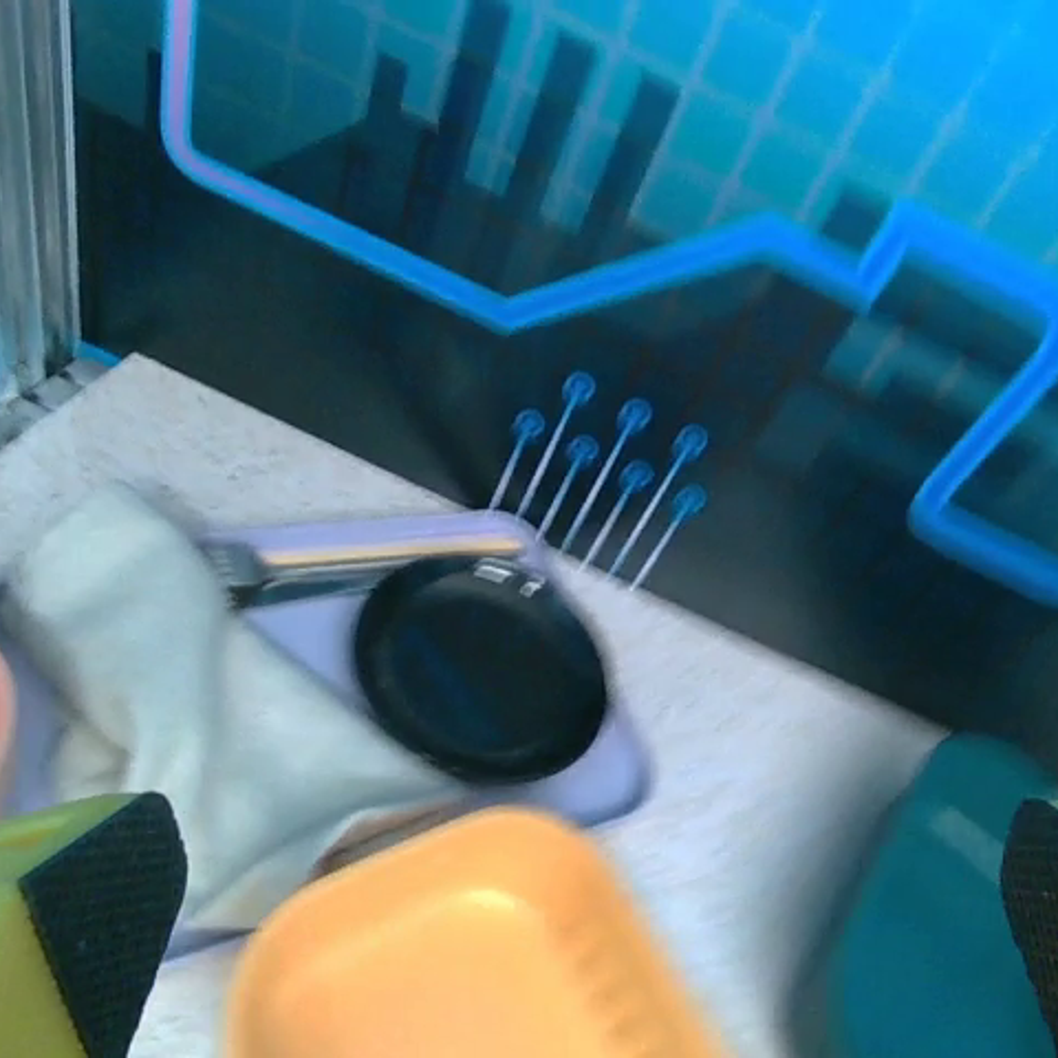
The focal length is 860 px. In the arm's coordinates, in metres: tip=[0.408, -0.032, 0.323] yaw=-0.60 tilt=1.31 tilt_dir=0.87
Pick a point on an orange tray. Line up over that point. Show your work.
Orange tray: at (488, 937)
Spot straight below the gripper: below the image
Error right in the image ≈ 0.071 m
Error up in the image ≈ 0.114 m
Image right, in the arm's axes = (cos(yaw), sin(yaw)) = (cos(-0.60), sin(-0.60)) = (0.825, -0.565)
Image up, in the arm's axes = (-sin(yaw), cos(yaw)) = (0.565, 0.825)
Move = error right × image right + error up × image up = 0.071 × (0.825, -0.565) + 0.114 × (0.565, 0.825) = (0.123, 0.054) m
New position = tip + move = (0.408, -0.032) + (0.123, 0.054) = (0.531, 0.022) m
Distance to move = √(0.123² + 0.054²) = 0.134 m
Already lined up (within 0.02 m)? 0.134 ≥ 0.02, so no
